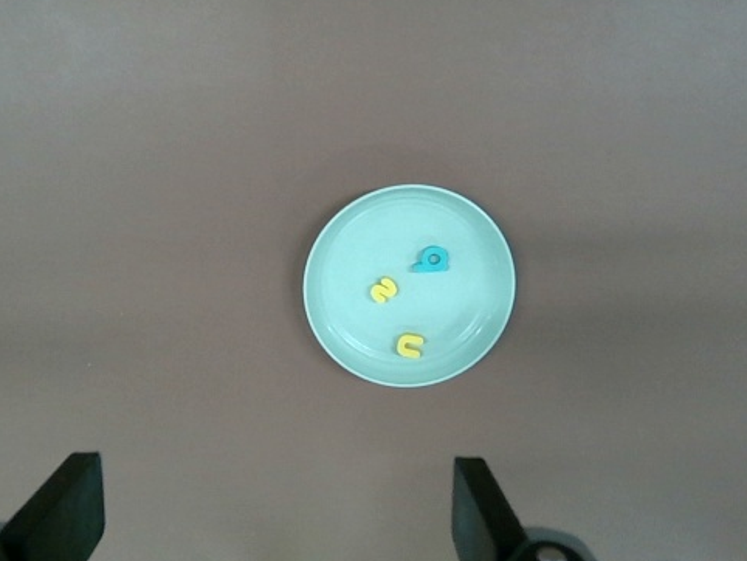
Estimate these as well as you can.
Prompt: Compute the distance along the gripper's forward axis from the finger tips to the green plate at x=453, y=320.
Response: 16.5 in

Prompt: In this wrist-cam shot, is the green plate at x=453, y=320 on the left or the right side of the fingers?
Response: right

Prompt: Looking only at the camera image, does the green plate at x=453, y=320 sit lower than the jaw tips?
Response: no

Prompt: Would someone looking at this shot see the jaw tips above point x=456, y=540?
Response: yes

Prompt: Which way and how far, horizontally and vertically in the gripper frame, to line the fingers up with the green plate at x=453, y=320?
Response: right: 5.6 in / down: 2.2 in

